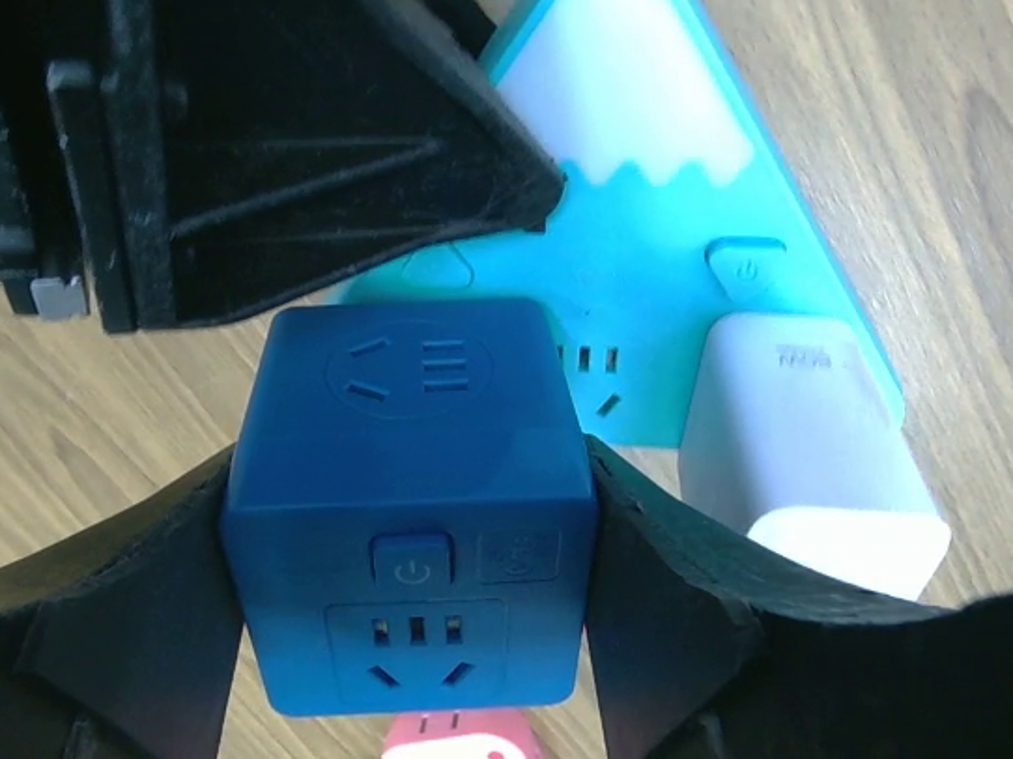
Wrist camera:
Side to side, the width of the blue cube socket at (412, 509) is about 0.056 metres.
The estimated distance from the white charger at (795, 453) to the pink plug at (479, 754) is 0.197 metres.
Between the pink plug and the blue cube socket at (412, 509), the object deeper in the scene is the pink plug.
